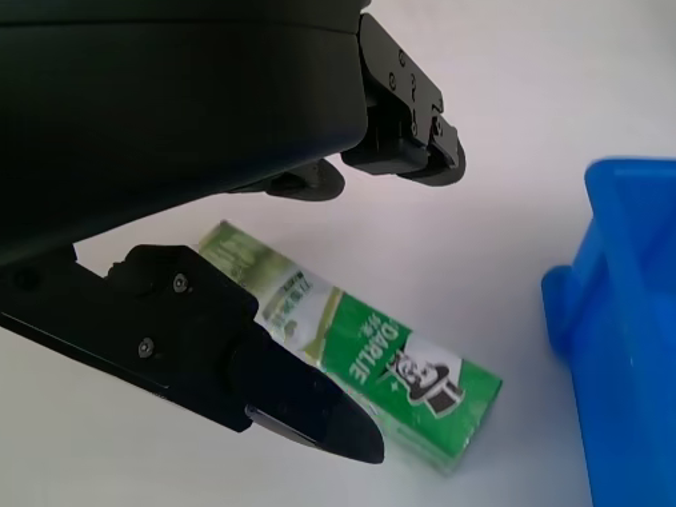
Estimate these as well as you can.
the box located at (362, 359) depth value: 19 cm.
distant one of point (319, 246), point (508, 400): Point (319, 246).
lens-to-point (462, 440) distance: 17 cm.
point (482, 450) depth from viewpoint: 20 cm.
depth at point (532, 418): 21 cm.
